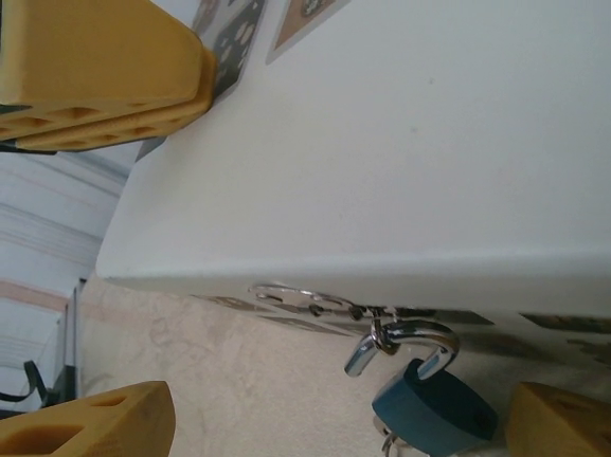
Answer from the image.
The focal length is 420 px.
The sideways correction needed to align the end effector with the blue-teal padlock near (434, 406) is 2.2 cm right.
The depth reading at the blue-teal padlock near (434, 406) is 9.5 cm.
